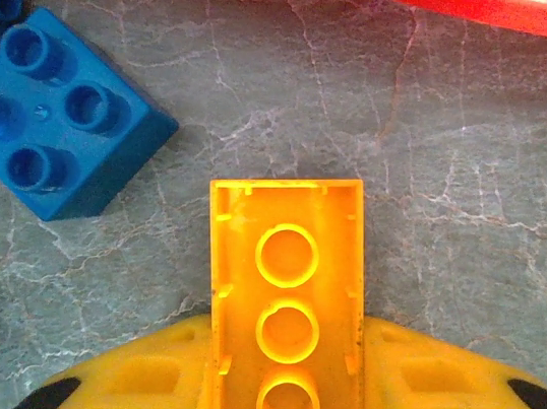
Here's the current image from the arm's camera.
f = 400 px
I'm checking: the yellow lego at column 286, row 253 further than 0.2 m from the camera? No.
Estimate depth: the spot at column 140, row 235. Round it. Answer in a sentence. The spot at column 140, row 235 has a depth from the camera of 0.10 m.
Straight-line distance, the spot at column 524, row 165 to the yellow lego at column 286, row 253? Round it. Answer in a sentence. The Euclidean distance from the spot at column 524, row 165 to the yellow lego at column 286, row 253 measures 0.06 m.
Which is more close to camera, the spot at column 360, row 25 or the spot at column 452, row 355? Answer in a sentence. In the comparison between the spot at column 360, row 25 and the spot at column 452, row 355, the closer to the camera is the spot at column 452, row 355.
